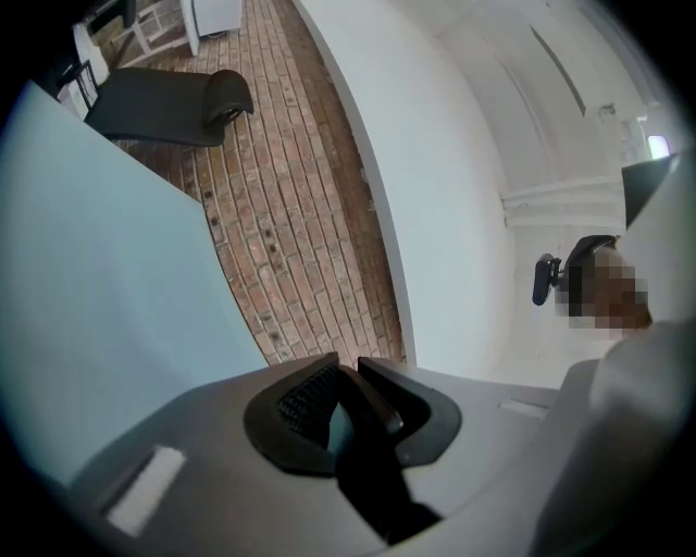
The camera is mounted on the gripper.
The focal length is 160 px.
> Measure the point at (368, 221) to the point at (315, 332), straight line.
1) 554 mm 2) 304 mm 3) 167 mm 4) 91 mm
1
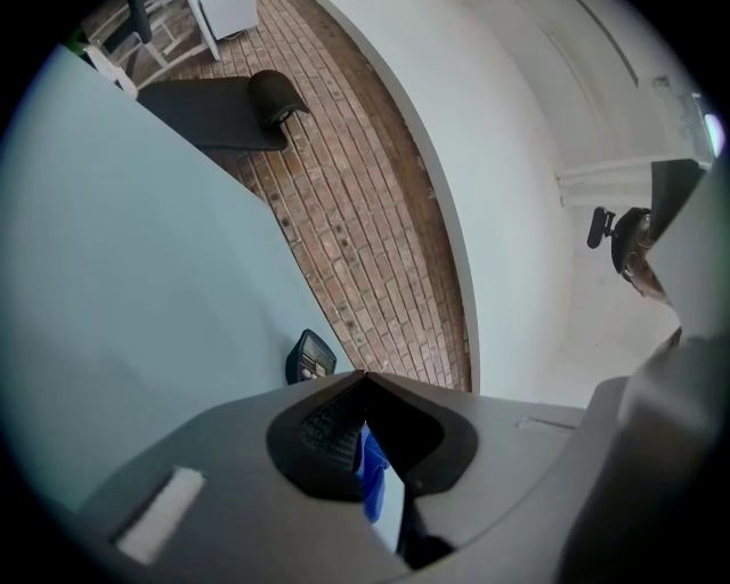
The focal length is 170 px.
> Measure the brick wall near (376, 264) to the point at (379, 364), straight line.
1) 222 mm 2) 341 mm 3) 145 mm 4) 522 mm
4
